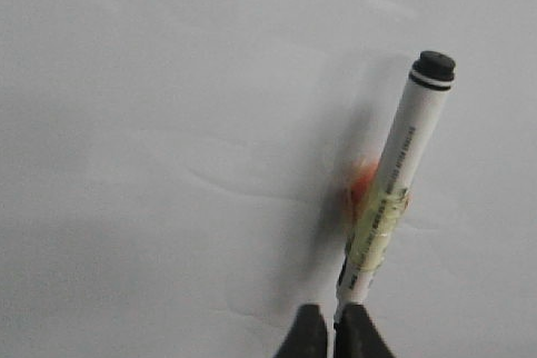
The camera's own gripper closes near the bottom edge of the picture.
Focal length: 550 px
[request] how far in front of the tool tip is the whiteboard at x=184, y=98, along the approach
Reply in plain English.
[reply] 3.4 inches in the pointing direction.
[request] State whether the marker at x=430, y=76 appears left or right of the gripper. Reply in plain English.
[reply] Easy: right.
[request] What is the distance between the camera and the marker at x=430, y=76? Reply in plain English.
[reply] Approximately 7.2 inches.
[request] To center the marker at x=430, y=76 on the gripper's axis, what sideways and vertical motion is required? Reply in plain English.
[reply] In gripper coordinates, pointing the fingers straight at the marker at x=430, y=76 calls for a shift of 1.3 inches to the right and 1.7 inches up.
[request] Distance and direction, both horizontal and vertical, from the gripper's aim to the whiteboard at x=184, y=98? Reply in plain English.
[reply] Just 1.9 inches to the left and 1.4 inches up.
